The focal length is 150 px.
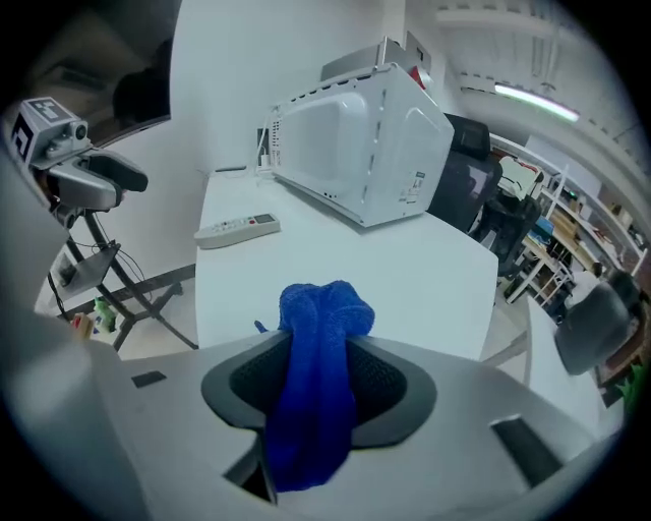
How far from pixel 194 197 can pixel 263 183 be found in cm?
64.1

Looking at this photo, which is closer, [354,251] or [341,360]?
[341,360]

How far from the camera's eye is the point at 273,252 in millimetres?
209

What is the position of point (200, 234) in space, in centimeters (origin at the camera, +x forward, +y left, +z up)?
(18.6, 17.3, 3.5)

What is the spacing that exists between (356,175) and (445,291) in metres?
0.215

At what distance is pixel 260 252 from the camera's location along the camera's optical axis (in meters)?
0.206

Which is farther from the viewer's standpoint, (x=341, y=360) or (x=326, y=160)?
(x=326, y=160)

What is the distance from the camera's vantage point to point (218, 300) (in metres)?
0.140

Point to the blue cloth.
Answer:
(317,337)

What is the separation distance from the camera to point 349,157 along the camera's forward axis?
0.667 ft

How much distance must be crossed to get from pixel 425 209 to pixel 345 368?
449 mm

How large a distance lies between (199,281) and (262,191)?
35.0 centimetres

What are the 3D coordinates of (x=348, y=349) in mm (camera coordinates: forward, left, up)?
(89, -17, -58)

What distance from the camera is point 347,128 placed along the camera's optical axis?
176 mm

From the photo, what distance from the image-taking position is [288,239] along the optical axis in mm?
236

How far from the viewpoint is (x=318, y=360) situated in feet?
0.281

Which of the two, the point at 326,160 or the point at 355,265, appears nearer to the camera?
the point at 355,265

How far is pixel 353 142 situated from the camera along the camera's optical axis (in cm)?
18.8
